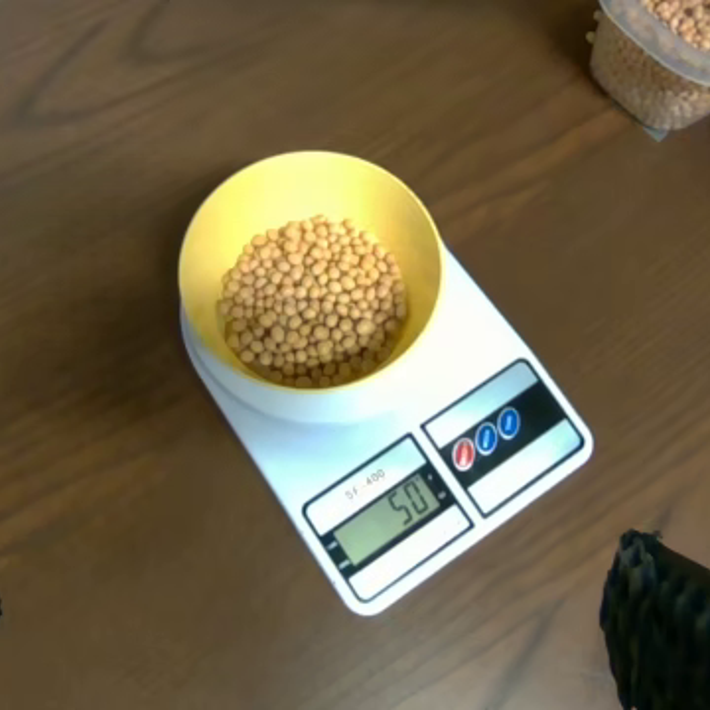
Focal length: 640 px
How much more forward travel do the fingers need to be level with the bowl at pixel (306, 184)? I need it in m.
Around 0.256 metres.
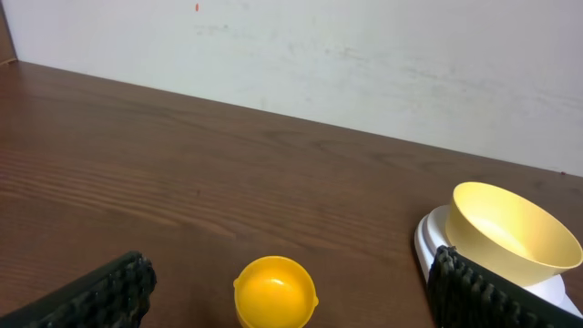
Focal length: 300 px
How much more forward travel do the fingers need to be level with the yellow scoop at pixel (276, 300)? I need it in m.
Around 0.105 metres.
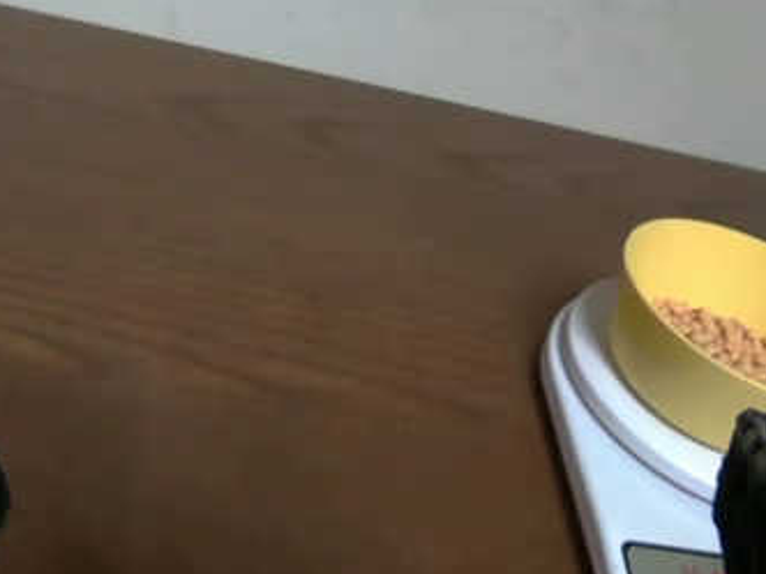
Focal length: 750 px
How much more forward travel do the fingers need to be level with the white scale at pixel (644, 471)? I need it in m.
Around 0.154 metres.
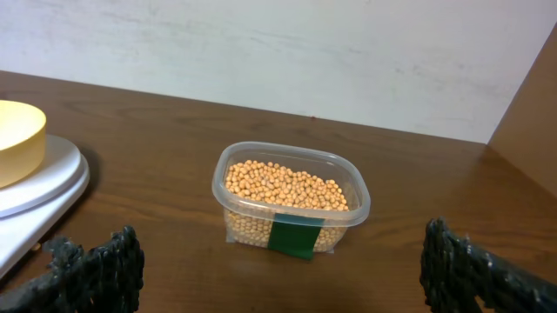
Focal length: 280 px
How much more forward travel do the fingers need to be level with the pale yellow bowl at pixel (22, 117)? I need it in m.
Around 0.211 metres.
